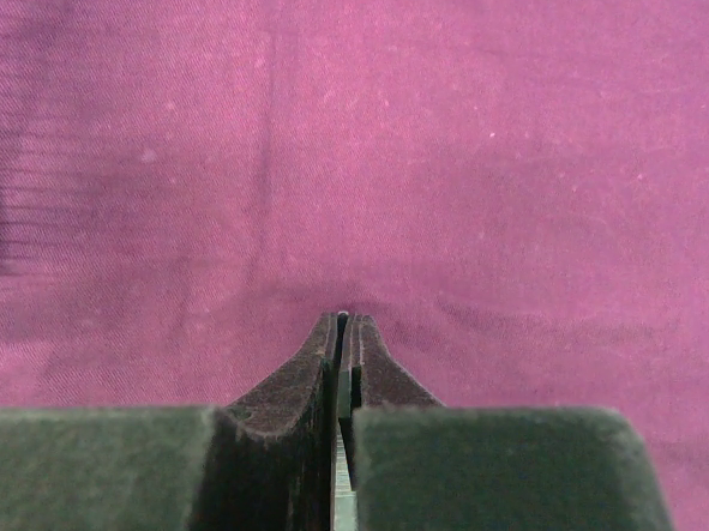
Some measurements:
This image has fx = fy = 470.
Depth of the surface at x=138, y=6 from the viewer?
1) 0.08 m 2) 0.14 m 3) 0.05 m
2) 0.14 m
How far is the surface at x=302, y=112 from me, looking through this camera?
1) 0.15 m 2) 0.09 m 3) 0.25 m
1) 0.15 m
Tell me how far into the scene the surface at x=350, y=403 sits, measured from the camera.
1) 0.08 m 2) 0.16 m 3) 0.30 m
1) 0.08 m
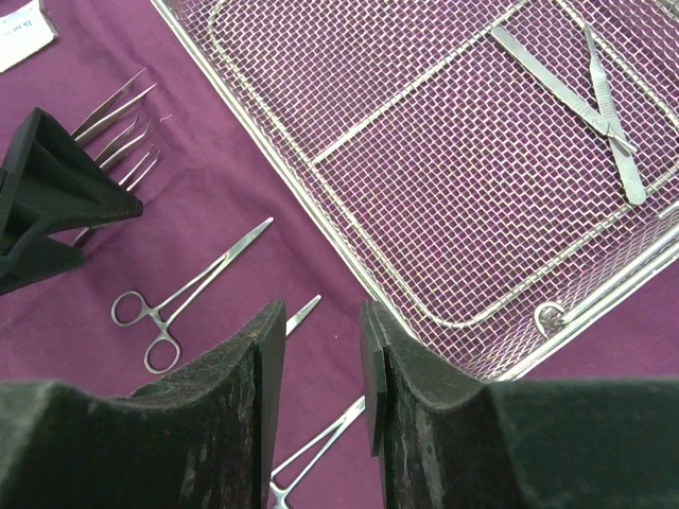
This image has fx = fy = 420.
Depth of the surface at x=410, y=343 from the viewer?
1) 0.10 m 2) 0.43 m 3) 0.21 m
1) 0.10 m
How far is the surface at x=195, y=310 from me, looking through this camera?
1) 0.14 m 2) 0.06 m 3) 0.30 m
3) 0.30 m
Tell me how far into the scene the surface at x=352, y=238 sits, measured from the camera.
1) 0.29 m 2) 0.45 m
1) 0.29 m
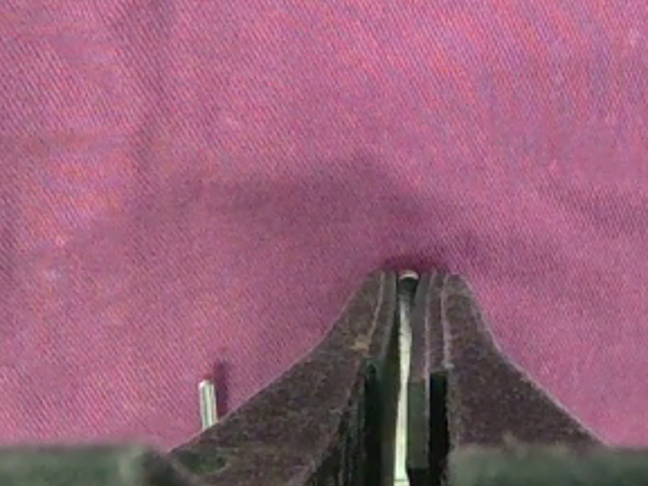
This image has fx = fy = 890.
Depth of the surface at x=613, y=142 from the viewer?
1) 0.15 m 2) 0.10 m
1) 0.15 m
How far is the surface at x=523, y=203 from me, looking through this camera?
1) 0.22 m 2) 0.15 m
2) 0.15 m
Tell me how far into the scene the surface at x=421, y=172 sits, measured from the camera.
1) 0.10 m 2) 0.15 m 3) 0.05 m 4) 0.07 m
2) 0.15 m
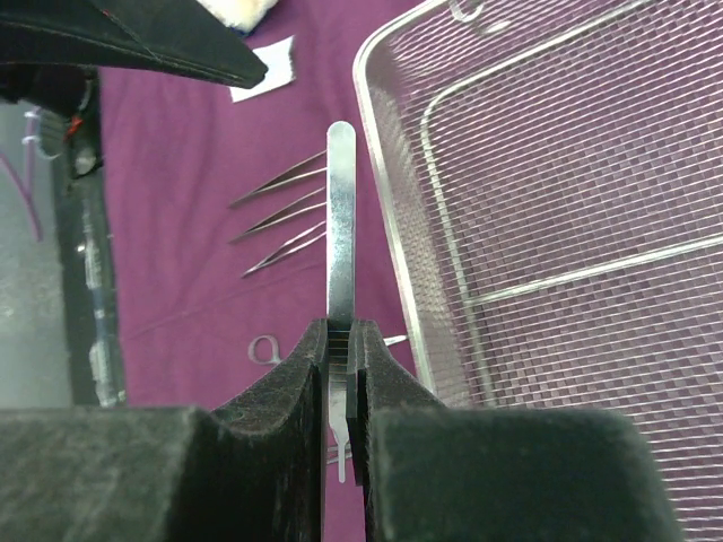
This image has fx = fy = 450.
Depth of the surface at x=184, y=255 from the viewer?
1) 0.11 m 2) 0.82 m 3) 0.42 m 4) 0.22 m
3) 0.42 m
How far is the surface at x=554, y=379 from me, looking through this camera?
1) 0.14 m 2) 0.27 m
2) 0.27 m
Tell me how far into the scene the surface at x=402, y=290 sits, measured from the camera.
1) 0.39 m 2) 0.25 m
2) 0.25 m
